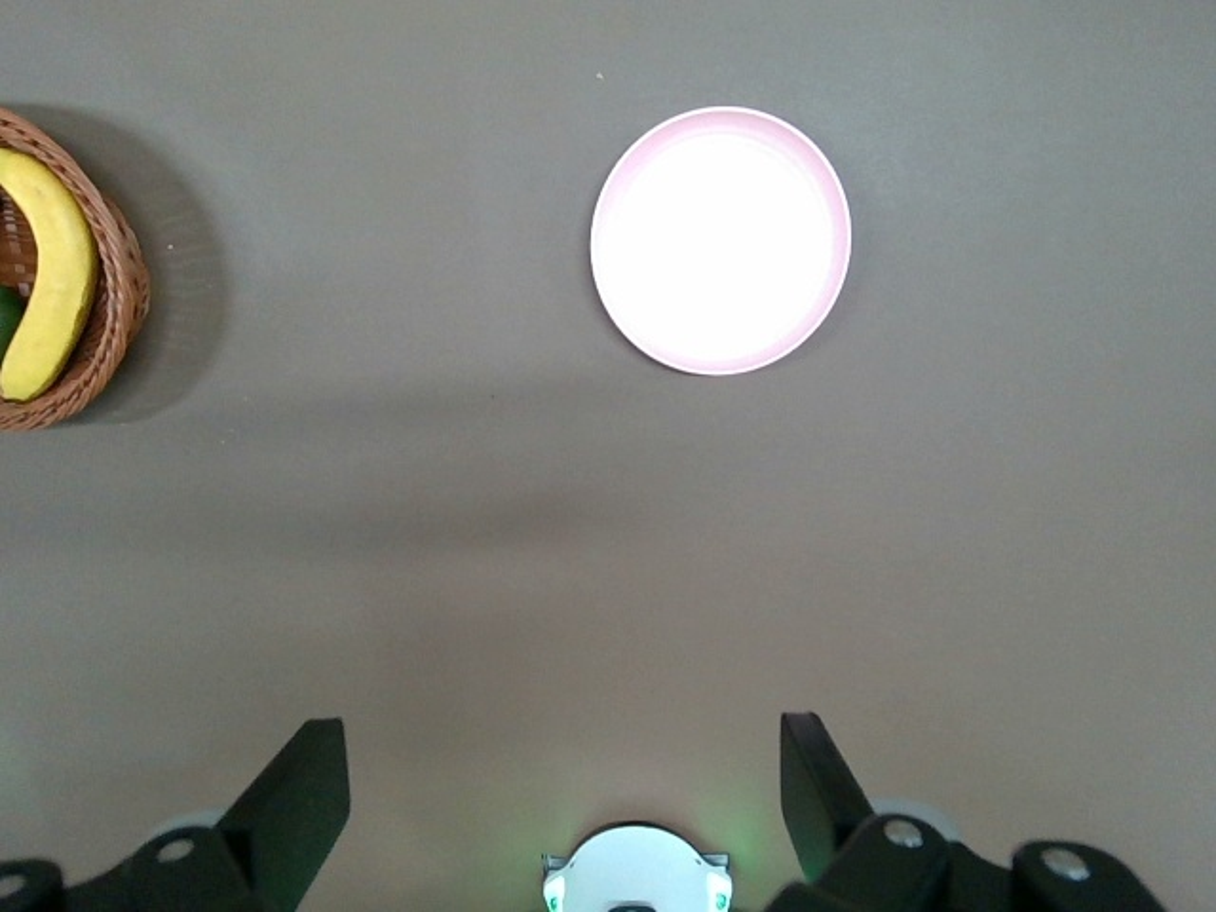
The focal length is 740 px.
The camera depth at the banana is 542 millimeters.
Edge to edge, the pink plate spans 198 millimeters.
The distance between the lens and the pink plate is 568 millimeters.
